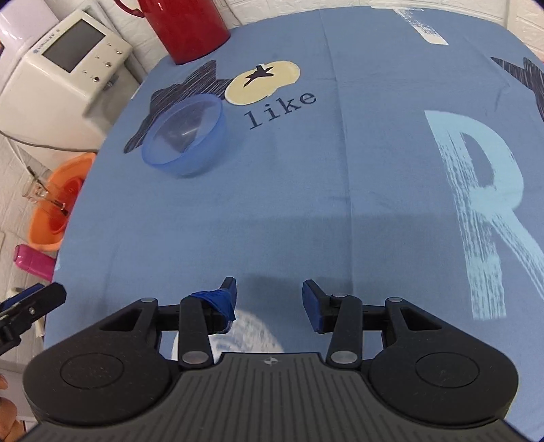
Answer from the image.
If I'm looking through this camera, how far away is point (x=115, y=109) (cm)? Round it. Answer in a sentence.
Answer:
Looking through the camera, point (x=115, y=109) is about 52cm away.
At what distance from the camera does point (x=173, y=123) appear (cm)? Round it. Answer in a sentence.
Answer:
In this image, the depth of point (x=173, y=123) is roughly 27cm.
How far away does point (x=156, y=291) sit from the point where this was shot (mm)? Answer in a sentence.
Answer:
The camera sees point (x=156, y=291) at a depth of 216mm.
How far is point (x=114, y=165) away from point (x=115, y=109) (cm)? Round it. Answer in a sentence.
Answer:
The estimated distance from point (x=115, y=109) to point (x=114, y=165) is 32cm.
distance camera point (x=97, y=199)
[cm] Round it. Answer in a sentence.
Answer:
In this image, the depth of point (x=97, y=199) is roughly 31cm.
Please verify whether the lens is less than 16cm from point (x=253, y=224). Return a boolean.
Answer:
False
